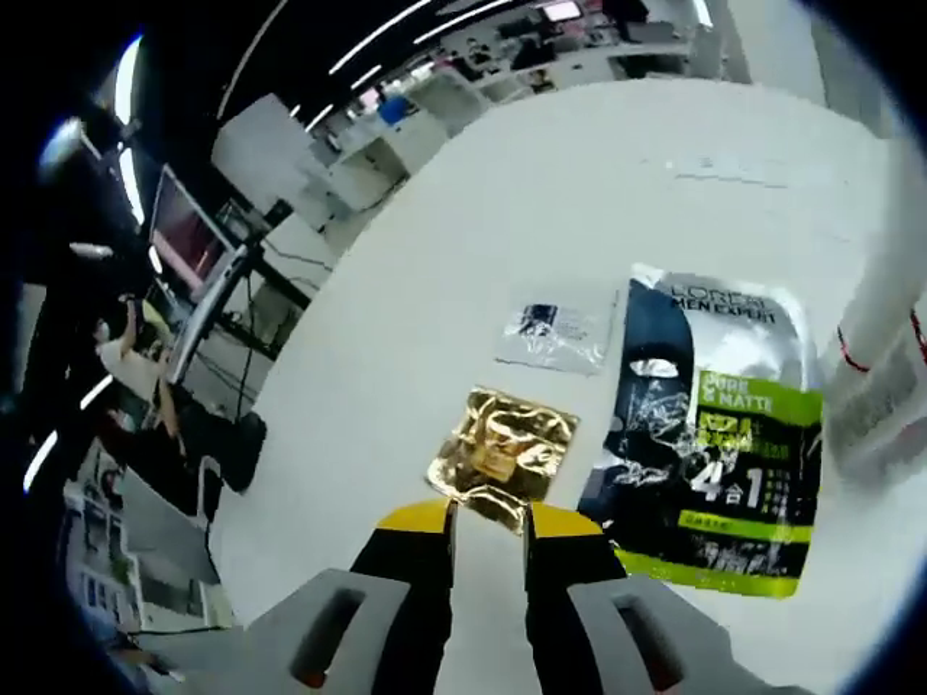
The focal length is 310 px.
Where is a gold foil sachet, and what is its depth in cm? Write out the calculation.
Location: (497, 464)
Endpoints: (472, 508), (530, 402)
Span in the image = √((530 − 472)² + (508 − 402)²) = 121 px
Real span ≈ 6.3 cm
Depth = focal length × real span / span in the image = 310 × 6.3 / 121 = 16.1 cm
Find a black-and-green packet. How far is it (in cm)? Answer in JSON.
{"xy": [700, 493], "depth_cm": 9.4}
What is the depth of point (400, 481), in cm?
17.0
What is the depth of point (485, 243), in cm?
25.7
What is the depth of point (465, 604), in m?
0.116
